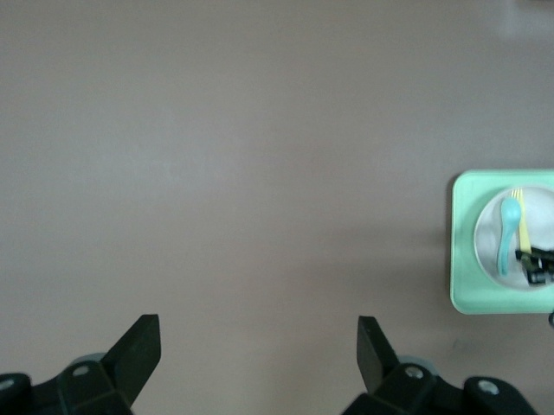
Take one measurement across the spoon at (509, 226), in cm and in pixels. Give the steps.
True size ≈ 14.4 cm
Endpoints: (506, 274), (512, 197)
Size in the image = √((512 - 506)² + (274 - 197)²) = 77 px
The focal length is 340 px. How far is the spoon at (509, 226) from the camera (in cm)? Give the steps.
Depth = focal length × true size / size in the image = 340 × 14.4 / 77 = 63.6 cm
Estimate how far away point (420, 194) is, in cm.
62.4
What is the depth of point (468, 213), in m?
0.62
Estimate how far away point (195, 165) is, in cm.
61.4
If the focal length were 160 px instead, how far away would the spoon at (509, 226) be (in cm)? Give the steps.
Depth = focal length × true size / size in the image = 160 × 14.4 / 77 = 29.9 cm
